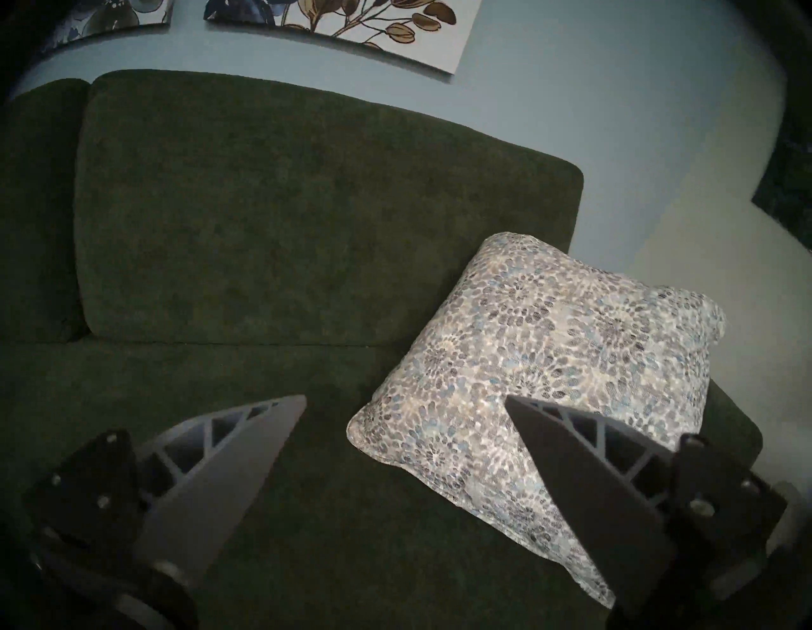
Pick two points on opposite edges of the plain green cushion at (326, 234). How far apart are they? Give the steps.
Actual size ≈ 43.4 cm
Edge pixels: (323, 343), (332, 93)
Apparent size = √((332 - 323)² + (343 - 93)²) = 250 px
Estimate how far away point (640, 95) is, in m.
0.852
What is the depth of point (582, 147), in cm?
95.8
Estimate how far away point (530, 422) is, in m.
0.097
